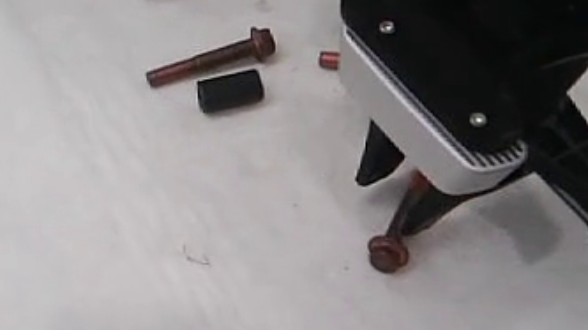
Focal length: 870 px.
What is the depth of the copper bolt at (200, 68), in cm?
48.3
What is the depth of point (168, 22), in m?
0.50
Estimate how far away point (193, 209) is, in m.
0.43
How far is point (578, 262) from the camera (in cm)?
41.4
